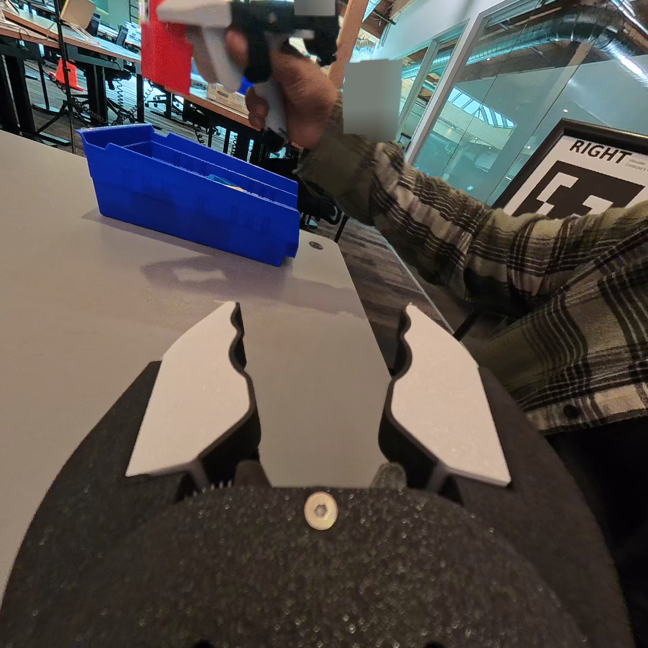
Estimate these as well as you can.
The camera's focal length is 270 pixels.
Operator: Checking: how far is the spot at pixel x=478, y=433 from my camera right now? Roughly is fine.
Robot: 7 centimeters.
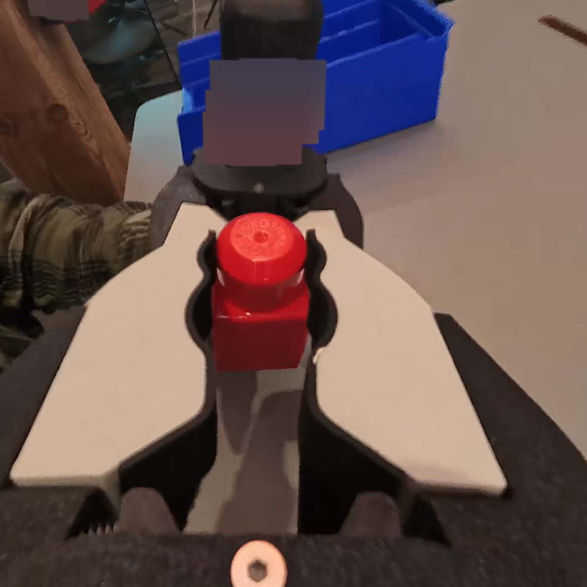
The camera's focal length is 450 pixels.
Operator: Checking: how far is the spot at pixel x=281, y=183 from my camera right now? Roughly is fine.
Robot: 23 centimeters.
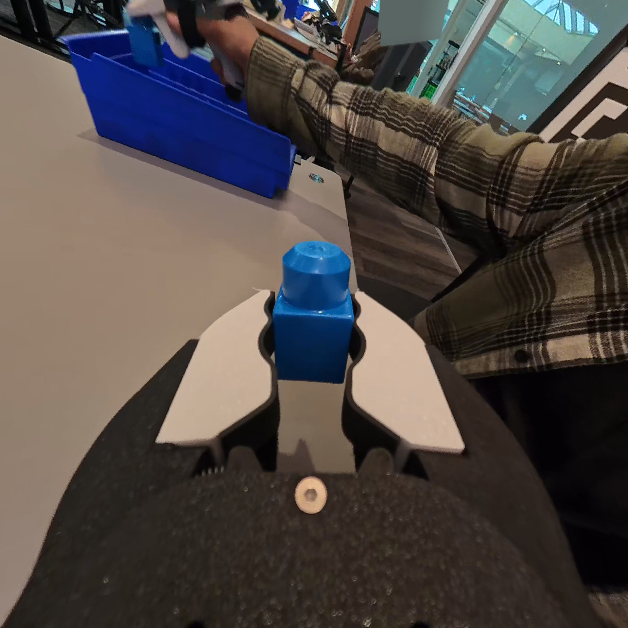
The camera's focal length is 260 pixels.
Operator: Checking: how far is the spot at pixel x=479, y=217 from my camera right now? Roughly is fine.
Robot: 34 centimeters.
